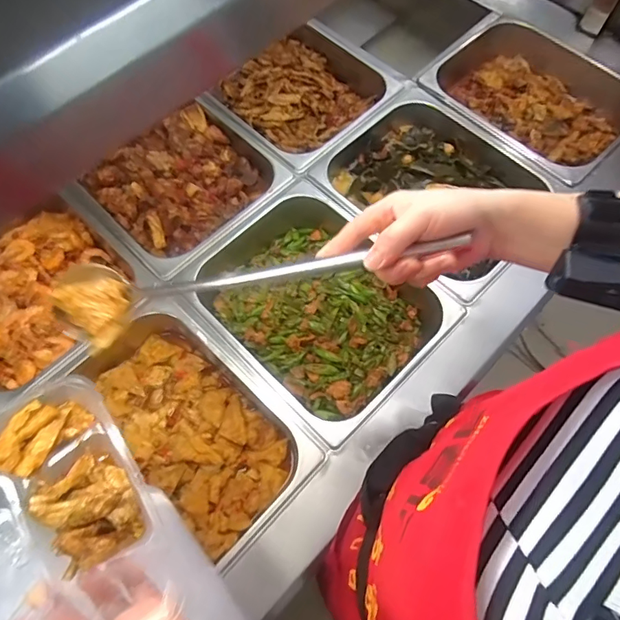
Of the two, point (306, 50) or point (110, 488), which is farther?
point (306, 50)

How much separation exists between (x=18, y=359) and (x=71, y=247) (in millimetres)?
184

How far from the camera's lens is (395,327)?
27.03 inches

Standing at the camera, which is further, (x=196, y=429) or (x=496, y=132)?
(x=496, y=132)

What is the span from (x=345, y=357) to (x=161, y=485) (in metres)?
0.280

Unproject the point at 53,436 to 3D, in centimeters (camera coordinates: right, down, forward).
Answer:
(-20.0, 9.9, 36.1)

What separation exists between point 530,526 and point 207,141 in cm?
72.1

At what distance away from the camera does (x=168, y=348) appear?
0.671 meters

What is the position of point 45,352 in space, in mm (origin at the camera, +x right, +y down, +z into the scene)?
(-366, 59, 643)

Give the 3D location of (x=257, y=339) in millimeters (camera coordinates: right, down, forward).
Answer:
(-72, 41, 640)

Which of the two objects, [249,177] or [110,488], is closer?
[110,488]

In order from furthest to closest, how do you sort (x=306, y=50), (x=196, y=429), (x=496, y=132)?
(x=306, y=50), (x=496, y=132), (x=196, y=429)

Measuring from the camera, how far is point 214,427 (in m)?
0.610

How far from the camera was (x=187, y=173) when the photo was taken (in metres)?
0.748

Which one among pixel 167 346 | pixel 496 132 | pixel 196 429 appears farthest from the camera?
pixel 496 132

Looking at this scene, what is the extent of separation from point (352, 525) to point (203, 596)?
158 millimetres

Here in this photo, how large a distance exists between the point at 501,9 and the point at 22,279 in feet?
3.176

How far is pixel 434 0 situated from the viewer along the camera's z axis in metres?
0.915

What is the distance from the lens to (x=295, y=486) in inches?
21.39

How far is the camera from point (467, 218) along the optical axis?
1.168 feet

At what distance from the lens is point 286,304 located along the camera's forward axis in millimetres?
673

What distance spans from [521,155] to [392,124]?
0.706 feet

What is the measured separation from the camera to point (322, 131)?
823mm
